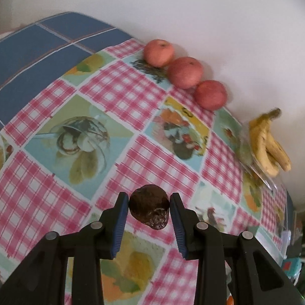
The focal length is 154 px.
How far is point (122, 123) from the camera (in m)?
0.227
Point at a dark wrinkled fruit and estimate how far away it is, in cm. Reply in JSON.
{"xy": [149, 209], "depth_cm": 11.3}
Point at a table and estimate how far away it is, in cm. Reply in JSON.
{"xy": [119, 92], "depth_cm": 24.3}
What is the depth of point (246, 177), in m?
0.325
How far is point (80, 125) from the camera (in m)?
0.199
